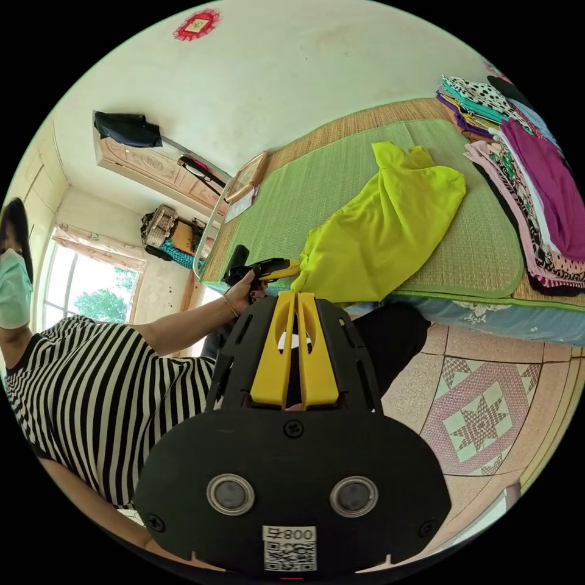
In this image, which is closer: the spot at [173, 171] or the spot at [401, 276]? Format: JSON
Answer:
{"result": "spot at [401, 276]"}
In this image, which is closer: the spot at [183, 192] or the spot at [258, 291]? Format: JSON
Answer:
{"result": "spot at [258, 291]"}
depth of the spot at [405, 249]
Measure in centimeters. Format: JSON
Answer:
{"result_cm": 24.4}
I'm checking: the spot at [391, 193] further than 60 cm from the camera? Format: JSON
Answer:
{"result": false}
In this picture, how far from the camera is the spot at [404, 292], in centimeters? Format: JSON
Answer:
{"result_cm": 24.6}
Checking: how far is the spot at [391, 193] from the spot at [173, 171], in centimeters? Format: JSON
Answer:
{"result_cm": 166.0}
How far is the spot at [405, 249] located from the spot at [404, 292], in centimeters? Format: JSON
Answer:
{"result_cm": 7.2}
